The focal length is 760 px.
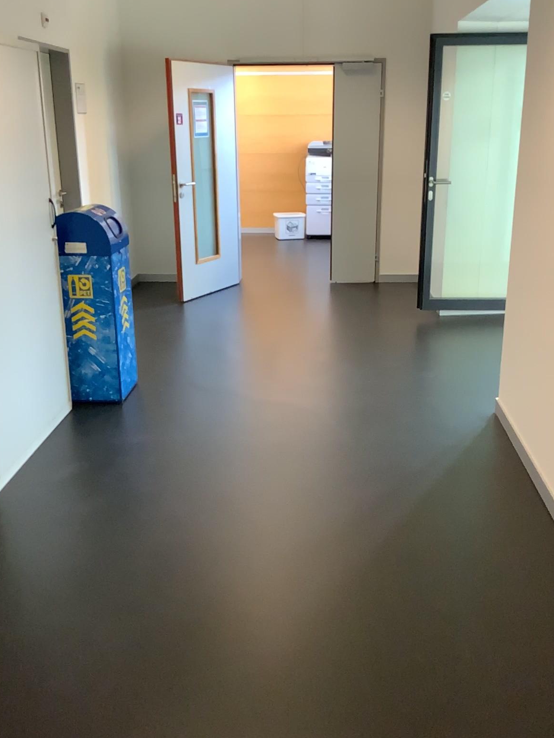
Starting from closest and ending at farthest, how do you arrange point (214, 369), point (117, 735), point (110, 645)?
point (117, 735)
point (110, 645)
point (214, 369)

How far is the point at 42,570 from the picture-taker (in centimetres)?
277

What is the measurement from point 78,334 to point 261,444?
1.23m

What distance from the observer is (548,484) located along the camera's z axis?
3033mm

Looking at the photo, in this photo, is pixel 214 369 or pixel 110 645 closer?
pixel 110 645

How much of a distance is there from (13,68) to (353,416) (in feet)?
7.75

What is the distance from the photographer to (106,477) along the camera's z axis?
3.46m

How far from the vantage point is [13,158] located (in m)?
3.39

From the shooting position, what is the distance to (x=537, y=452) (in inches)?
126

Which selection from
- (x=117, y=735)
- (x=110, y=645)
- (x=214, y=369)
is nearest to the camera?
(x=117, y=735)

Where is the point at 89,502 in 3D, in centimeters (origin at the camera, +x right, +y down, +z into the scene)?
(-79, 56, 324)

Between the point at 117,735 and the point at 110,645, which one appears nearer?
the point at 117,735

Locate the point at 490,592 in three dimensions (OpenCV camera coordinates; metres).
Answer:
(0.72, 0.75, 2.60)

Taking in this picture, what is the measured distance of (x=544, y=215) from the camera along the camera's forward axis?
3157mm

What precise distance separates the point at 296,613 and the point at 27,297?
2034mm

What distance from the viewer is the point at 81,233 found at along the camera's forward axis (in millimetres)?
4058

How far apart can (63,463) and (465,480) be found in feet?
6.06

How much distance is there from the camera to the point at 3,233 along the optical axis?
330 centimetres

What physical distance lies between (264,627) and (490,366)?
2.89 metres

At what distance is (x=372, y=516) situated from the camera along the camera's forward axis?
3.07m

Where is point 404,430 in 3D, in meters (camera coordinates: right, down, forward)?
(0.65, 0.31, 3.90)

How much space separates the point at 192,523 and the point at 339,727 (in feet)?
3.84
